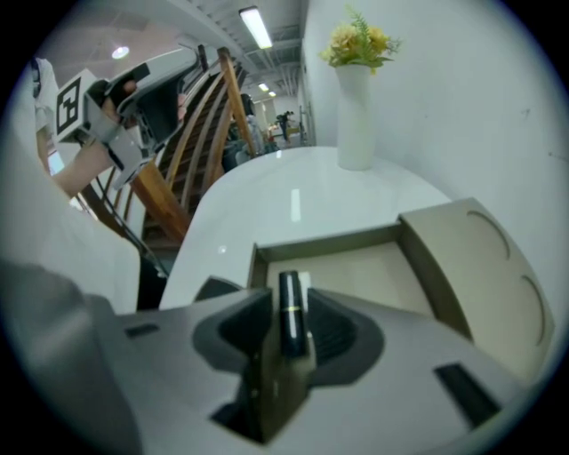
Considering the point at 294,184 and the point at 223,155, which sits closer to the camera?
the point at 294,184

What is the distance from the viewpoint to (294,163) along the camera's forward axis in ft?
1.33

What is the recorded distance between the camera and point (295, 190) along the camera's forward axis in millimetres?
281

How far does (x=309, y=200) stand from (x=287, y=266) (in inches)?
5.52

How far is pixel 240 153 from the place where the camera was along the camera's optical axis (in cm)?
188.3

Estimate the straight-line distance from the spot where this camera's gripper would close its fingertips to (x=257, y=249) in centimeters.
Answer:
4.7

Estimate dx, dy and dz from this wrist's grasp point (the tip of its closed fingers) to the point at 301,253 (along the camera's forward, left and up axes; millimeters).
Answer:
(42, -24, 19)

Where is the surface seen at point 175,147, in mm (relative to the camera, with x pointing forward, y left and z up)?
(1319, 1467, 1010)

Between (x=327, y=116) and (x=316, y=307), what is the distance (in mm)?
1871

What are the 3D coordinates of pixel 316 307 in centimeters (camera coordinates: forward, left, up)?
(9.2, -2.3, -6.5)

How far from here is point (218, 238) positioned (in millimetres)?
217

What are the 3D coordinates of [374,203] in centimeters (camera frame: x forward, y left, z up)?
(21.0, -15.6, 3.6)

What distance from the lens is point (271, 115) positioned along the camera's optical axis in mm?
4577

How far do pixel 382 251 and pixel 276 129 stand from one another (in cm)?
549.6

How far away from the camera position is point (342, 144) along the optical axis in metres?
0.29

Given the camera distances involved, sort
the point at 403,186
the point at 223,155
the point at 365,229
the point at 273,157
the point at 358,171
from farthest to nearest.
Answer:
the point at 223,155
the point at 273,157
the point at 358,171
the point at 403,186
the point at 365,229

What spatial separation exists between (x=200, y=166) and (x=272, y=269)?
5.558 ft

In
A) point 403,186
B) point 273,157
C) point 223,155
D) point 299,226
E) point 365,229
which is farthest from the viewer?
point 223,155

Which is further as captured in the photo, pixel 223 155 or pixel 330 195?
pixel 223 155

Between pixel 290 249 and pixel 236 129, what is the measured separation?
2.96 meters

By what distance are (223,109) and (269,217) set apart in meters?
2.36

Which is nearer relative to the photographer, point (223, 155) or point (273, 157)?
point (273, 157)

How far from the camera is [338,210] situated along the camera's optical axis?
21.4cm

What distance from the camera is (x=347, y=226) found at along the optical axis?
185mm

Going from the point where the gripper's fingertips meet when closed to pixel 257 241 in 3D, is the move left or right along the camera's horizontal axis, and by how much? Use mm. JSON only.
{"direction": "left", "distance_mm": 37}

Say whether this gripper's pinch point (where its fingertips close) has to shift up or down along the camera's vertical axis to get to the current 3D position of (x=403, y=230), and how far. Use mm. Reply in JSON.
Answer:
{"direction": "up", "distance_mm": 45}

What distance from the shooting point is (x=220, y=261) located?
180mm
